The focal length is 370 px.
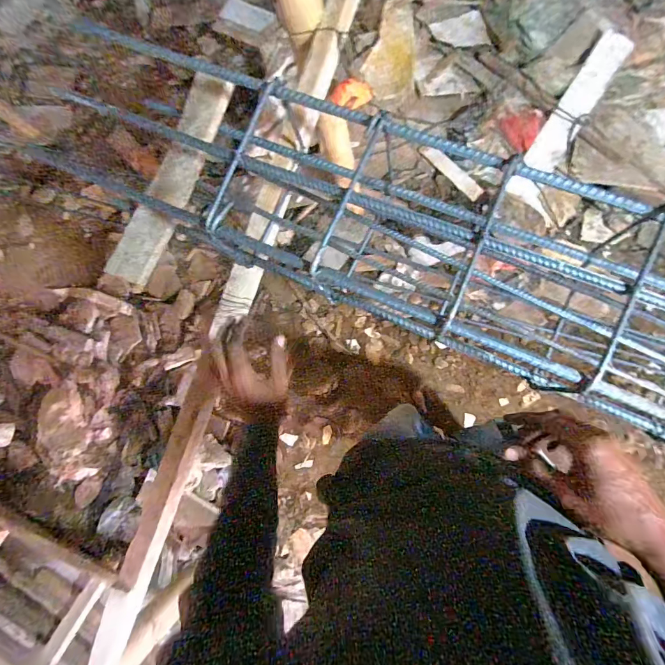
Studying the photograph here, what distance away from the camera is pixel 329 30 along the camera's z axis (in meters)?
0.602

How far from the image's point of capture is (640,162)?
3.868ft

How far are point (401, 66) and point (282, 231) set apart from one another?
0.967m

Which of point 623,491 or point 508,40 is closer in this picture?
point 623,491

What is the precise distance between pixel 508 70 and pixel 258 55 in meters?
0.923

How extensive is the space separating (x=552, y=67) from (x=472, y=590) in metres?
1.509

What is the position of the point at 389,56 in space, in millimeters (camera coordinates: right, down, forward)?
(188, -908, 1223)

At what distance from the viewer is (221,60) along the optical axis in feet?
5.369

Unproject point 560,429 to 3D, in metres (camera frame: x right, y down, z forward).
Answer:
(0.234, 0.099, 0.381)

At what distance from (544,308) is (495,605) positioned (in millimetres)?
379

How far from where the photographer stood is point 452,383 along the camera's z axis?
1.257 meters

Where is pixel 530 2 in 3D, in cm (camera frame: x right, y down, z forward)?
(67.1, -111.9, 126.2)

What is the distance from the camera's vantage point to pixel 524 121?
1.211 metres

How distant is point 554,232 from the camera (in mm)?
1236

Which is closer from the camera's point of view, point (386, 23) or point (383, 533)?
point (383, 533)

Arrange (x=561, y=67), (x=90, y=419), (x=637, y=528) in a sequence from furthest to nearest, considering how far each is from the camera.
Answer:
1. (x=90, y=419)
2. (x=561, y=67)
3. (x=637, y=528)

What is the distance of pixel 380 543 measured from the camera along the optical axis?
19.33 inches

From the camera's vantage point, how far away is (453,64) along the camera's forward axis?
49.90 inches

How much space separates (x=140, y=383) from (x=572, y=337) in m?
1.526

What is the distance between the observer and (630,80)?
3.976 ft

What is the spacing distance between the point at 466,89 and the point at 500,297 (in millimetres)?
1055

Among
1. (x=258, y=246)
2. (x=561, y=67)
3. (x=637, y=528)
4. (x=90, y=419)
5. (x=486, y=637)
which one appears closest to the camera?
(x=637, y=528)

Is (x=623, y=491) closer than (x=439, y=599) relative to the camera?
Yes
